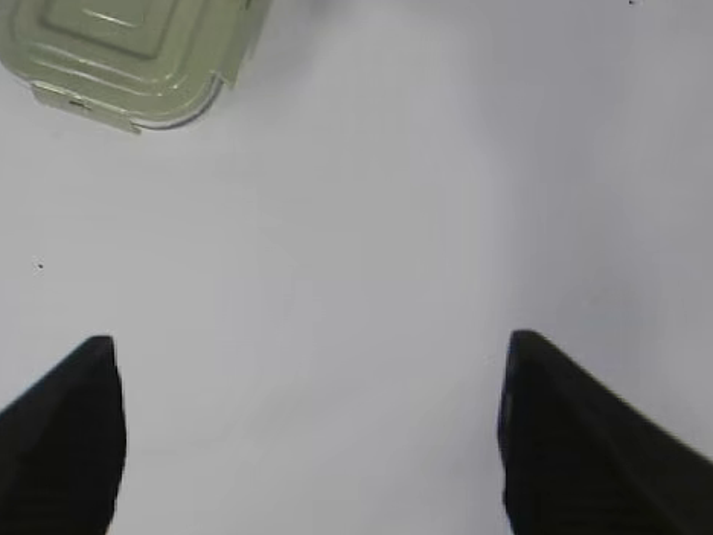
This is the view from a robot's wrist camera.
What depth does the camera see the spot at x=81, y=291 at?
354 mm
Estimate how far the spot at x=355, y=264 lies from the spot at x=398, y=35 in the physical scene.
116 mm
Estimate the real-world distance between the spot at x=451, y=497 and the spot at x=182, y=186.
192 mm
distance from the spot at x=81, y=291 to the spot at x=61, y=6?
131 mm
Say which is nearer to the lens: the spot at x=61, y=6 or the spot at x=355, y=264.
the spot at x=61, y=6
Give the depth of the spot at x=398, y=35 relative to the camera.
367 mm
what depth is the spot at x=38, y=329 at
352 mm
